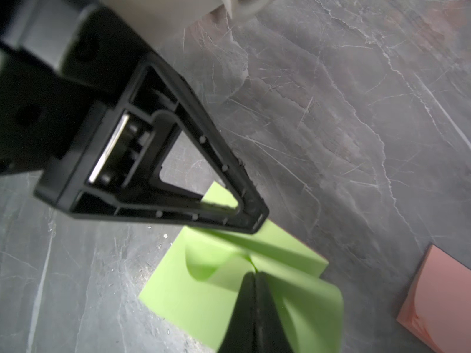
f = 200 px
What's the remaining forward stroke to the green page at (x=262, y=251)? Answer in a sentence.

Only counting the approach direction, the green page at (x=262, y=251) is forward of the fingertip plane by 0.012 m.

